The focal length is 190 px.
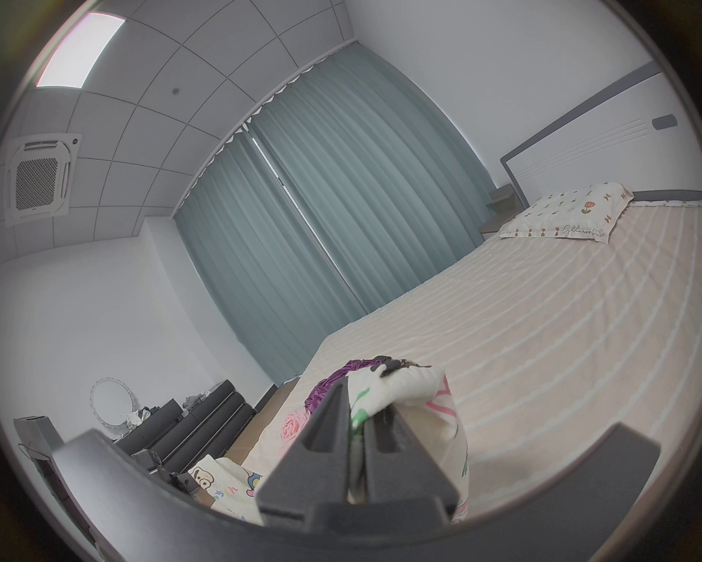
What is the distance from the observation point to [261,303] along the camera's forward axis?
6.636 ft

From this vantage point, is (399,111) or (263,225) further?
(263,225)

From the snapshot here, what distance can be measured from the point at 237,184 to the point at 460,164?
2271 millimetres

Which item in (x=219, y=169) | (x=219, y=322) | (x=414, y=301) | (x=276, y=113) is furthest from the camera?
(x=219, y=322)

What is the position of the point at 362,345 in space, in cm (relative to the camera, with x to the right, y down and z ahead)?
(6.3, 35.1, 100.6)

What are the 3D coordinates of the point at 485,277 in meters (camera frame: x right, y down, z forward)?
(0.635, -0.018, 0.777)

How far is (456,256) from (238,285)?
7.622 ft

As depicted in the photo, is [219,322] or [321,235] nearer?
[321,235]

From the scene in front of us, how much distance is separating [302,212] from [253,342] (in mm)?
1694

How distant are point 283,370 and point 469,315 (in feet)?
7.413

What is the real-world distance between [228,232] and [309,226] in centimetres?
104.6

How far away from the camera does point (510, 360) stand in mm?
342

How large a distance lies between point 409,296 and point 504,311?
0.775 m

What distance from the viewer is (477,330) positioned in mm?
530

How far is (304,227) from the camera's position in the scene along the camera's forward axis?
1.731m

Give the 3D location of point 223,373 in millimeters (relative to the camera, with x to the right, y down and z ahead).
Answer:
(-1485, 1068, 1817)

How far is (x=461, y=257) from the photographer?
151.4 centimetres

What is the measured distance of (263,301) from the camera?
2012mm

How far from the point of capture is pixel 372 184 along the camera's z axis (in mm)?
1535

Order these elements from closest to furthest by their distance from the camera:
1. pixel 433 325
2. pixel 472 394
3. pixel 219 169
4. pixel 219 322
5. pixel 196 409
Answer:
pixel 472 394 → pixel 433 325 → pixel 196 409 → pixel 219 169 → pixel 219 322

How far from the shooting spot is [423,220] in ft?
4.992

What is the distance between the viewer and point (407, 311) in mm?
1052

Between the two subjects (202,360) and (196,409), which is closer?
(196,409)
